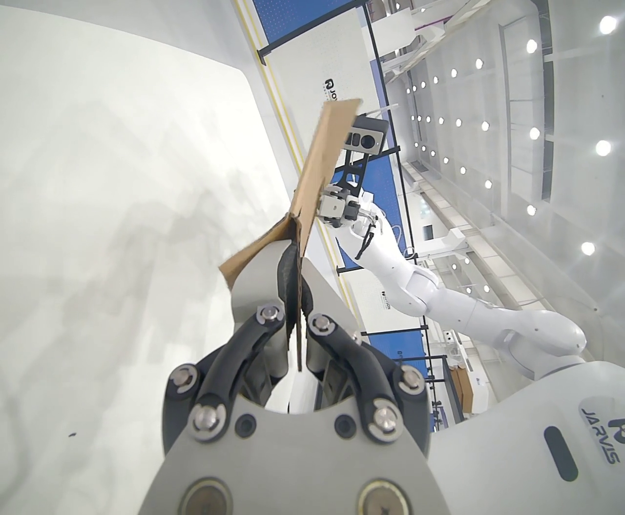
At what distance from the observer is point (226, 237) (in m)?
0.354

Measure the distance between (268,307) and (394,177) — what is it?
3.057 metres

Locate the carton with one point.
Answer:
(322, 160)

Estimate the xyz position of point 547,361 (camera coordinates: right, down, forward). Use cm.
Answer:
(48.0, 19.1, 41.1)

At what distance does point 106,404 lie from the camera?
0.166 m

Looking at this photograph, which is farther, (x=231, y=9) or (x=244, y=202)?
(x=231, y=9)

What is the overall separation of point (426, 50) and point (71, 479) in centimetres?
685.3

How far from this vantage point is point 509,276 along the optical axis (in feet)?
14.147

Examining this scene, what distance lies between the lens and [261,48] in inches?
96.55

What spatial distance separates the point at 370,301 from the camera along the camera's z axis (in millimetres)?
3750

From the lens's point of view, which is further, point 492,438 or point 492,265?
point 492,265

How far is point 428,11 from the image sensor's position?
352.2 cm

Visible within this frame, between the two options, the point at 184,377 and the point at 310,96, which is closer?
the point at 184,377

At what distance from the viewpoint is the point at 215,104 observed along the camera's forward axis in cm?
38.3

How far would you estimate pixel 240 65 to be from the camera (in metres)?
1.990

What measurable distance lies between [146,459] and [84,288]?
15.1 centimetres

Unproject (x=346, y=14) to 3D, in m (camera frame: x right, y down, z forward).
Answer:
(0.476, -2.461, 2.154)

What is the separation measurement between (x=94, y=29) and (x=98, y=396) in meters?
0.336
